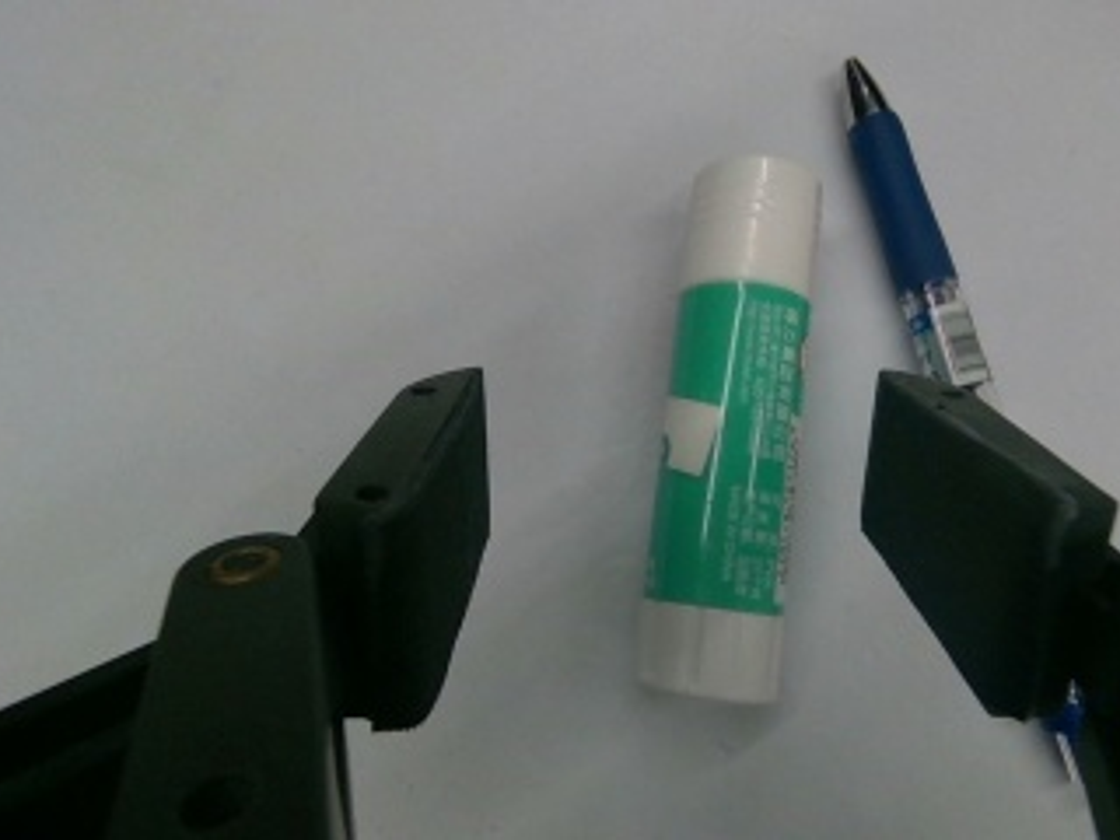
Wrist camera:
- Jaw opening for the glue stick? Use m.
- 0.024m.
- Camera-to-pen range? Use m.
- 0.152m.
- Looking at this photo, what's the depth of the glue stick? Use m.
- 0.131m.
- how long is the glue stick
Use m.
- 0.097m.
